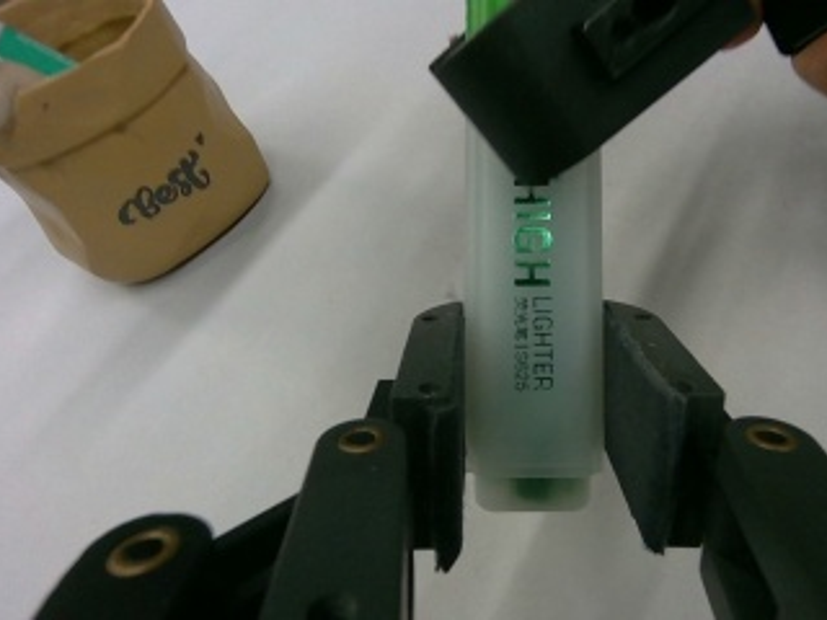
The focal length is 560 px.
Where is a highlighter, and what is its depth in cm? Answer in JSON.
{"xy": [533, 339], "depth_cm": 8.0}
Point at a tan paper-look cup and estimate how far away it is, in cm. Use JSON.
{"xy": [120, 156], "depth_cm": 17.5}
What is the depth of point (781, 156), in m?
0.19
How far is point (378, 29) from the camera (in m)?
0.29
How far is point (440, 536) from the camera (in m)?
0.07
